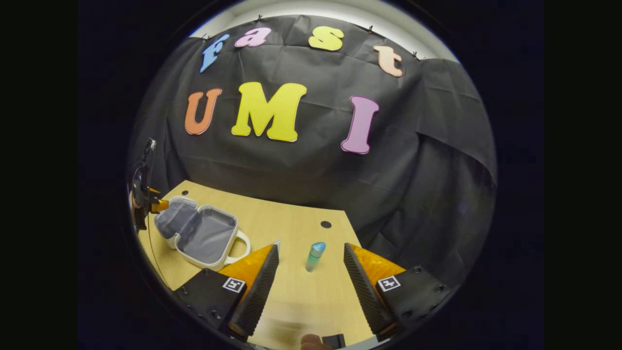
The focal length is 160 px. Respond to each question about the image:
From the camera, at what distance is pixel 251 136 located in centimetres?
71.7

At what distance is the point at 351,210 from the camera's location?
3.119 ft

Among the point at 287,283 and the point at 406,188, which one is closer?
the point at 287,283

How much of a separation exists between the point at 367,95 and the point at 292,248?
87.9 cm

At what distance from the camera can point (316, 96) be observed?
63.7 centimetres

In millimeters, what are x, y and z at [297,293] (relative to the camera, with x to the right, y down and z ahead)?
(-35, 365, 395)

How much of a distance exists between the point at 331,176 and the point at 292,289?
63.9cm

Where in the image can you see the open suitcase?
[204, 236]

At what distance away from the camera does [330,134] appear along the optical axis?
72.6 cm

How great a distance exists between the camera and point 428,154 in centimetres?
73.5

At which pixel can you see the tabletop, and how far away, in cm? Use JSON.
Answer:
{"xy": [291, 218], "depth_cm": 77.6}

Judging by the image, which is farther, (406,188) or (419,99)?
(406,188)

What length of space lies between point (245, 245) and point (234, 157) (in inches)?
20.07

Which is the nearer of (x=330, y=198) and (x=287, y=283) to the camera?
(x=287, y=283)

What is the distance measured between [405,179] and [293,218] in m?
0.729

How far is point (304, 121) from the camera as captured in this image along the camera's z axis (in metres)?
0.696

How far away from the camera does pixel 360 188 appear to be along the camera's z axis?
88.4cm

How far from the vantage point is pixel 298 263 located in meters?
0.524

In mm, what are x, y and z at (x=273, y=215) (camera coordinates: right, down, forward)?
(-172, 143, 769)
